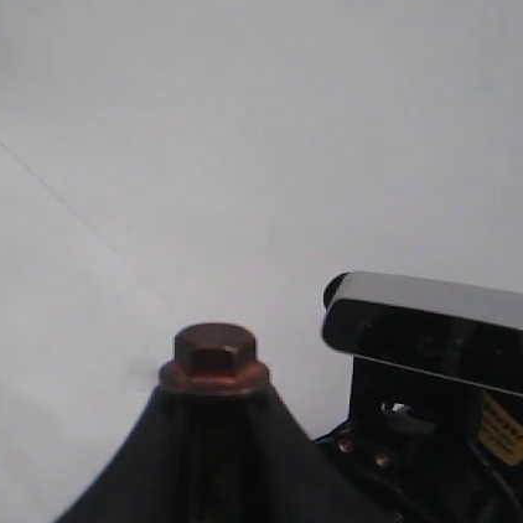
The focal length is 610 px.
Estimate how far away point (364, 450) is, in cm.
19.4
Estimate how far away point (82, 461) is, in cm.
47.5
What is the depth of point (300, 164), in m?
0.646
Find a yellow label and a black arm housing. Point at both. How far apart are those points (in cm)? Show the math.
Yellow label: at (502, 438), depth ≈ 20.4 cm
Black arm housing: at (429, 495), depth ≈ 19.3 cm
Offset across the image ≈ 3.2 cm
Depth offset = 20.4 − 19.3 = 1.1 cm
Total distance = √(offset across the image² + depth offset²) = √(3.2² + 1.1²) = 3.4 cm
